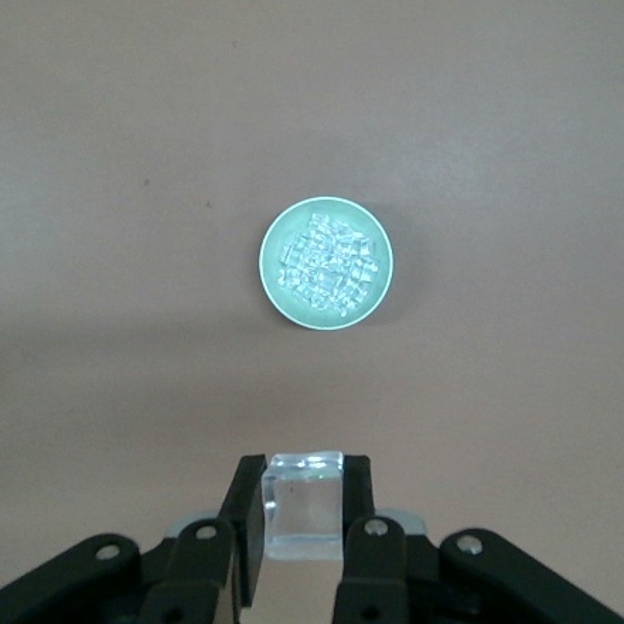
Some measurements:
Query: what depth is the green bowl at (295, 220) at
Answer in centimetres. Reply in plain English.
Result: The range from the camera to the green bowl at (295, 220) is 56.8 cm.
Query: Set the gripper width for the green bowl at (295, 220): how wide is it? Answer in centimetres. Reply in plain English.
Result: Measured across, the green bowl at (295, 220) comes to 13.6 cm.
